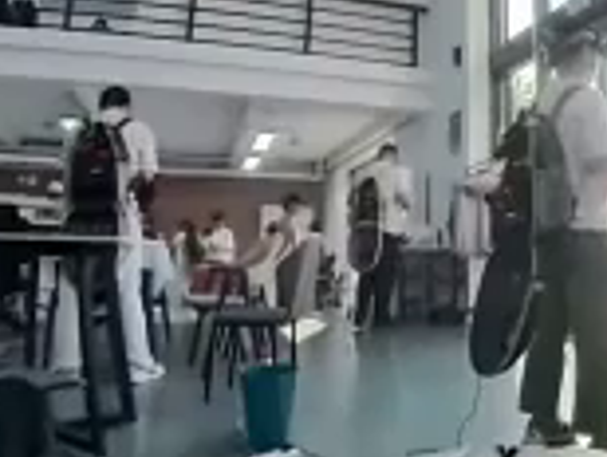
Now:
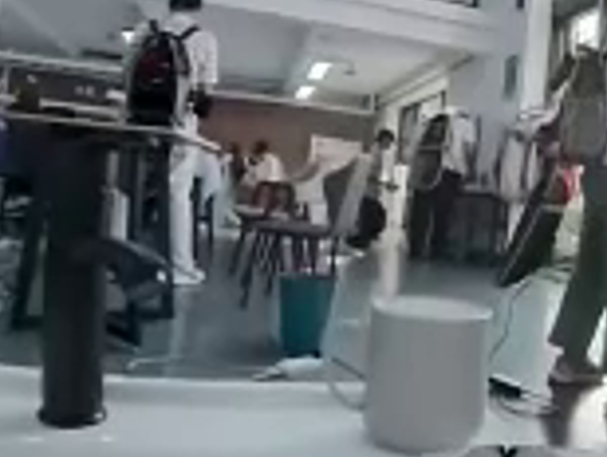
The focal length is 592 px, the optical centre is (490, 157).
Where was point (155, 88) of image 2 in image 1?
[95, 179]
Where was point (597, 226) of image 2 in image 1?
[557, 287]
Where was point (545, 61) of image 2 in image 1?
[488, 113]
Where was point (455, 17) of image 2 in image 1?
[394, 78]
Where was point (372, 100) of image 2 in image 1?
[320, 165]
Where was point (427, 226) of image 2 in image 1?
[388, 290]
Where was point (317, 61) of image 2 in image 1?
[260, 132]
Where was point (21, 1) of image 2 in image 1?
out of view
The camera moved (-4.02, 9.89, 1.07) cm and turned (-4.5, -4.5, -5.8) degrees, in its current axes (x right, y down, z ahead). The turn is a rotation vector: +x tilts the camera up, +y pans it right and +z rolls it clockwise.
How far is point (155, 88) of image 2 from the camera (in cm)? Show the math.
In image 1: (95, 179)
Lens distortion: too large to triangulate
Depth by eye ≈ 283.9 cm
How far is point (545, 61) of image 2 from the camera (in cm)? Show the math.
In image 1: (488, 113)
Lens distortion: small
Without the rotation = (488, 113) rotated by (4.5, 4.5, 5.8) degrees = (542, 68)
Disparity in y = 68 - 61 = 7 px, too small to triangulate
Depth by eye ≈ 619.2 cm
